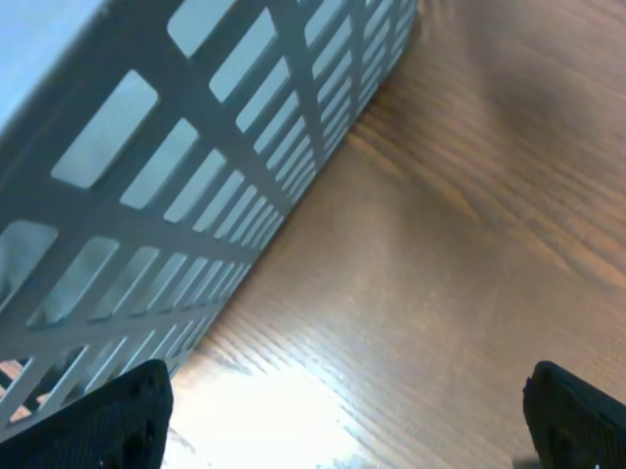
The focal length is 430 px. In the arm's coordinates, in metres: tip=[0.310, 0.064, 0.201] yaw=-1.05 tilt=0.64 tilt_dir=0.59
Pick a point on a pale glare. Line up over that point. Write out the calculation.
Pale glare: pixel (277, 399)
Where the gripper would land: (358, 337)
Offset right in the picture ≈ -0.058 m
Offset up in the picture ≈ -0.044 m
Picture right, in the arm's axes = (cos(yaw), sin(yaw)) = (cos(-1.05), sin(-1.05)) = (0.498, -0.867)
Picture up, in the arm's axes = (-sin(yaw), cos(yaw)) = (0.867, 0.498)
Move = offset right * picture right + offset up * picture up = -0.058 * (0.498, -0.867) + (-0.044) * (0.867, 0.498) = (-0.067, 0.028) m
Goal = tip + move = (0.310, 0.064) + (-0.067, 0.028) = (0.243, 0.092) m
Distance to move = sqrt((-0.067)^2 + 0.028^2) = 0.073 m
Lined up already (within 0.02 m)? 0.073 >= 0.02, so no
